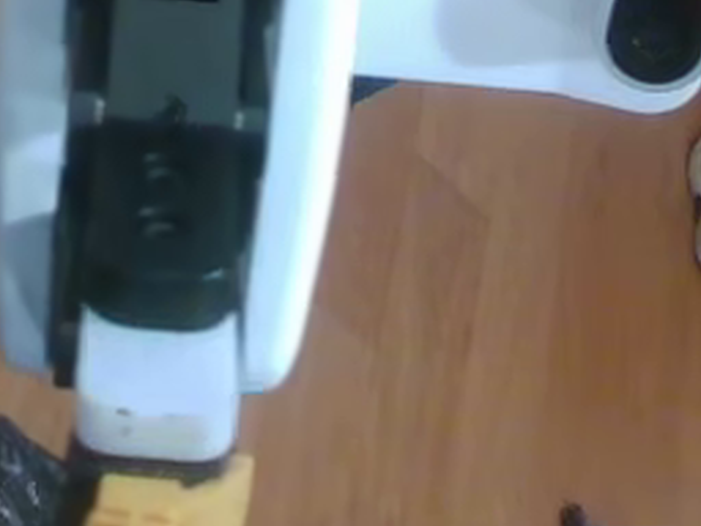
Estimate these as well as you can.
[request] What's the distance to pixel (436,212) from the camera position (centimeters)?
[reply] approximately 229.3 centimeters
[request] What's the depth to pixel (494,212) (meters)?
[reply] approximately 2.405 meters
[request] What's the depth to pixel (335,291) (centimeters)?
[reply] approximately 209.3 centimeters
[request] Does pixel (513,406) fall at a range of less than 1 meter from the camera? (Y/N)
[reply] N
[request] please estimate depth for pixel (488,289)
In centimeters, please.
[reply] approximately 236.1 centimeters
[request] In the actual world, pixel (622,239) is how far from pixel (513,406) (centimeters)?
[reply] approximately 44.7 centimeters
